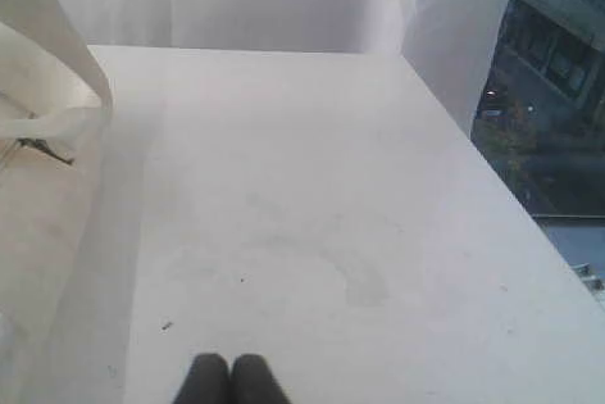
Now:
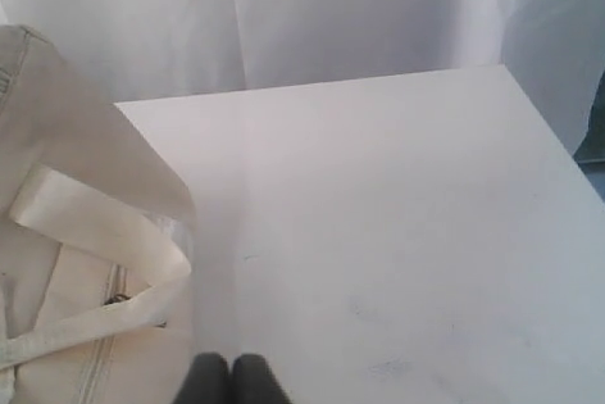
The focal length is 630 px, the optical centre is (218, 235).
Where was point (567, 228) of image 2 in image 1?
[441, 162]
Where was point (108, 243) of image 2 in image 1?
[23, 87]
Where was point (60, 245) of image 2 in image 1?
out of view
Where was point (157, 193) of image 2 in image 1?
[76, 68]
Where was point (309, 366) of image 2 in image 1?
[203, 235]
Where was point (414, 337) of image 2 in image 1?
[301, 222]
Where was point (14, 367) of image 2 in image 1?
out of view
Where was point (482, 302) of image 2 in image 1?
[364, 203]
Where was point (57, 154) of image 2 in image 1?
out of view
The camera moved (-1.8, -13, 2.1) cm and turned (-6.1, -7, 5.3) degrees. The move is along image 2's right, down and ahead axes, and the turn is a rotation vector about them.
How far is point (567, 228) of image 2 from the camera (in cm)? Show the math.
Match in image 1: (441, 162)
Lens distortion: small
With the camera's turn undone = (441, 162) rotated by (6.1, 7, -5.3) degrees = (526, 61)
Parallax in y = 61 − 228 = -167 px
Pixels from centre = 61 − 235 = -174 px
Depth = (focal length × move down − pixels from centre × move ahead) / parallax = (630 × (-13) − (-174) × 2.1) / (-167) = (-8190 − (-365.4)) / (-167) = -7824.6 / (-167) = 46.9 cm
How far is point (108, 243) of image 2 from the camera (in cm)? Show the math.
Match in image 1: (23, 87)
Lens distortion: small
With the camera's turn undone = (23, 87) rotated by (6.1, 7, -5.3) degrees = (84, 35)
Parallax in y = 35 − 243 = -208 px
Pixels from centre = 35 − 235 = -200 px
Depth = (focal length × move down − pixels from centre × move ahead) / parallax = (630 × (-13) − (-200) × 2.1) / (-208) = (-8190 − (-420)) / (-208) = -7770 / (-208) = 37.4 cm
